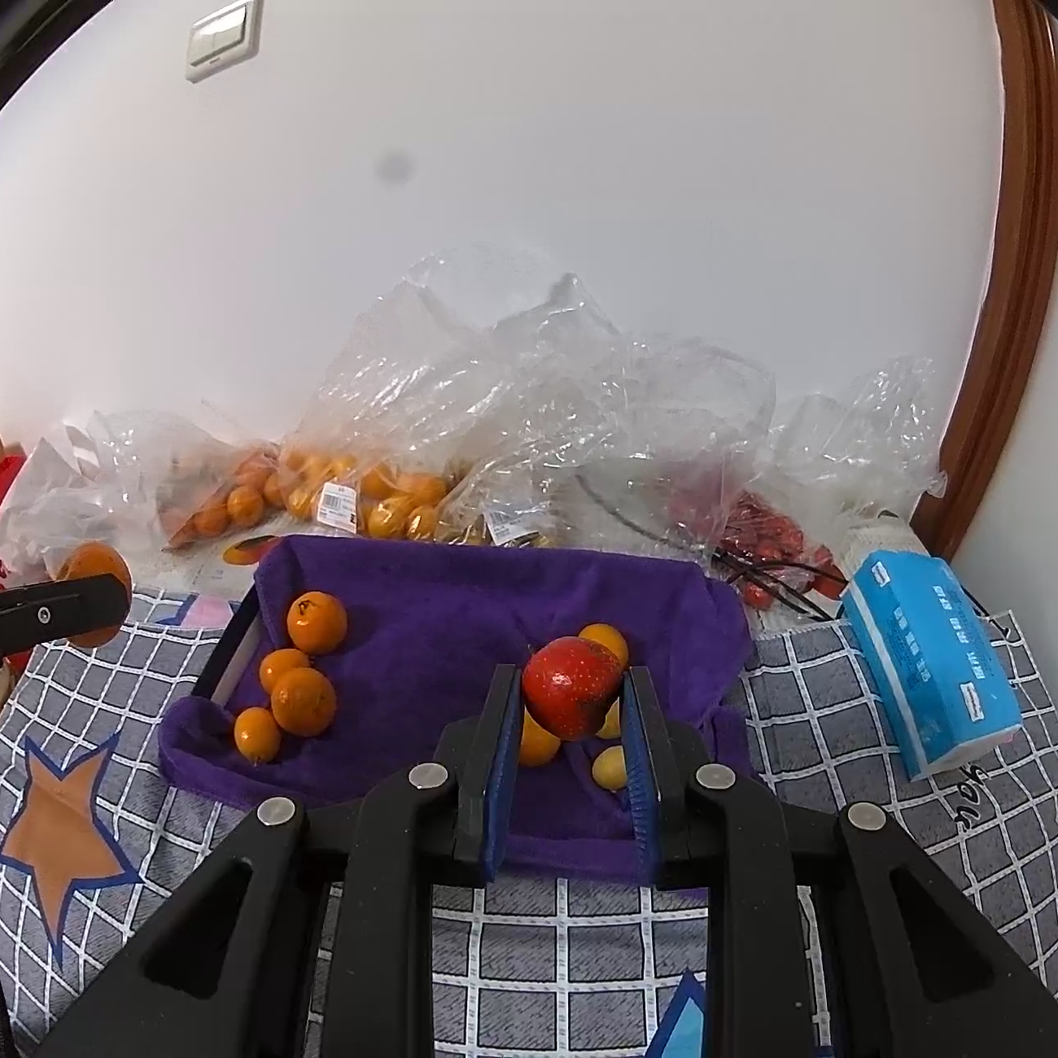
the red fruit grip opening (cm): 2.1
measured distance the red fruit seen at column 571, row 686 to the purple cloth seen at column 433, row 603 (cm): 26.7
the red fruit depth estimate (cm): 10.7
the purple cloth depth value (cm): 35.4
